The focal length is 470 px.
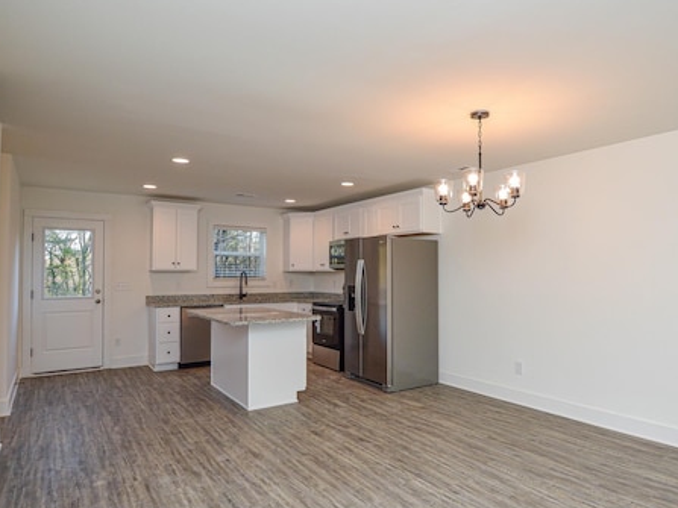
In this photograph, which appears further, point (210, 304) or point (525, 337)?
point (210, 304)

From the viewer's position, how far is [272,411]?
14.8ft

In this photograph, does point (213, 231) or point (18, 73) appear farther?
point (213, 231)

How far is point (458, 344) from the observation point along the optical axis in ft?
17.7

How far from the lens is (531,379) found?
15.0 ft

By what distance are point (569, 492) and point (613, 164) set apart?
2685 millimetres

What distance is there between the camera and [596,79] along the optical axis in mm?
2621

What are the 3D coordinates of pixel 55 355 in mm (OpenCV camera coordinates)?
(-3643, 1317, 6266)

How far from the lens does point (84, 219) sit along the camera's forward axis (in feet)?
21.3

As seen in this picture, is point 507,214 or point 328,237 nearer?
point 507,214

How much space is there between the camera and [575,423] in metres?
4.05

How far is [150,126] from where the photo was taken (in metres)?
3.64

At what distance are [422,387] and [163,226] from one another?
4.15 meters

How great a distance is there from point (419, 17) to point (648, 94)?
1.74 meters

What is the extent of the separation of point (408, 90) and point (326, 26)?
82 cm

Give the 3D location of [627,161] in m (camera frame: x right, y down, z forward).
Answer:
(2.42, -0.77, 3.85)

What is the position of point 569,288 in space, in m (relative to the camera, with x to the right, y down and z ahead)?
(2.14, 0.33, 4.26)

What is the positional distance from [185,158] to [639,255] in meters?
4.10

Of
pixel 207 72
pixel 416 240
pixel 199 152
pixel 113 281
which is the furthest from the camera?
pixel 113 281

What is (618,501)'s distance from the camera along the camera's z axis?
8.70 ft

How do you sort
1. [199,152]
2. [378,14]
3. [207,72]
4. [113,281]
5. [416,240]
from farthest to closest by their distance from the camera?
[113,281] > [416,240] > [199,152] > [207,72] > [378,14]

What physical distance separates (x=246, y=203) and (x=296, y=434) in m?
4.29

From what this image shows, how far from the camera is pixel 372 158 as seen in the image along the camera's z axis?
4.43 metres
